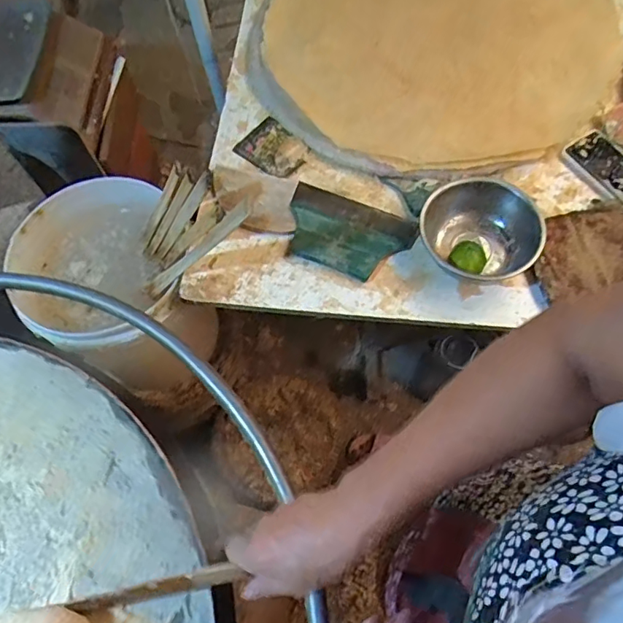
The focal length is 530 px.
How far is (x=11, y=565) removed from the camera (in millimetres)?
476

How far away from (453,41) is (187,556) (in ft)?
2.96

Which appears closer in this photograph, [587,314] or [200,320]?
[587,314]

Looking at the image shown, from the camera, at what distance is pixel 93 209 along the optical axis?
91.2 centimetres

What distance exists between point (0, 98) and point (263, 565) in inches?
47.33

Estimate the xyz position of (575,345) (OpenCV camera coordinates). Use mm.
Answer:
(176, 23, 356)

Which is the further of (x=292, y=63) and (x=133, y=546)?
(x=292, y=63)

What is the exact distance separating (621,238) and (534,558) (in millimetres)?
667

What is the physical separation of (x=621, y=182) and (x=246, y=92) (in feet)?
2.10

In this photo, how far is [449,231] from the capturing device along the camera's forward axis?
2.674 feet

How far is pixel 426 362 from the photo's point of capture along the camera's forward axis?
1.34 meters

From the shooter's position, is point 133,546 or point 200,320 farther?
point 200,320

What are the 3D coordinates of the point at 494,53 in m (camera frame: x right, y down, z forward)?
(0.322, -0.453, 0.938)

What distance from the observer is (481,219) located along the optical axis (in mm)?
803

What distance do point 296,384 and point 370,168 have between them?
50.5 centimetres

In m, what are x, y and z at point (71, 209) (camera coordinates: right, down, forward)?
(-0.409, -0.175, 0.911)

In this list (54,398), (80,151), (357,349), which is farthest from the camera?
(357,349)

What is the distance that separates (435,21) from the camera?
94.4cm

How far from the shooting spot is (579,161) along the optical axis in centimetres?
85.0

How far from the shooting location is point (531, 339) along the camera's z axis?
37.9 cm

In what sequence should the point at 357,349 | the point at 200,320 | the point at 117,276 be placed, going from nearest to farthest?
1. the point at 117,276
2. the point at 200,320
3. the point at 357,349

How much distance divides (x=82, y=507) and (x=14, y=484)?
72 mm

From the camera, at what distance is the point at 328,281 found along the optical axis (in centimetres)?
77.8
